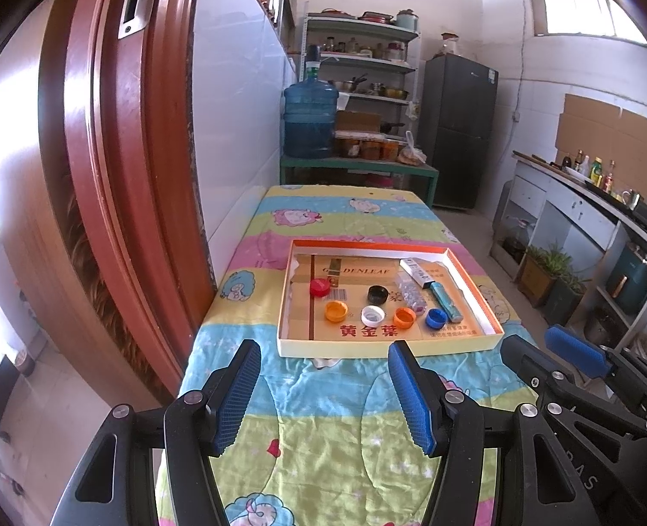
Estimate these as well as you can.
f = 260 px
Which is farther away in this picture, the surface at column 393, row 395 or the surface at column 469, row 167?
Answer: surface at column 469, row 167
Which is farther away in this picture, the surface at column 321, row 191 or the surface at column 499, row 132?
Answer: surface at column 499, row 132
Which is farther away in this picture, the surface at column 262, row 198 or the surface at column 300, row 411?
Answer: surface at column 262, row 198
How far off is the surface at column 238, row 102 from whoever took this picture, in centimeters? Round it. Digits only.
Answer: 44
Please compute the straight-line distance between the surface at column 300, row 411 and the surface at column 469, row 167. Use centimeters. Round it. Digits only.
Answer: 254
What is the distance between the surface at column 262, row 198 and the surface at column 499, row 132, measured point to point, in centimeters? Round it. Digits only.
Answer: 240
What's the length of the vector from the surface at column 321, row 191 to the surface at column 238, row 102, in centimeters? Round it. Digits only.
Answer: 42
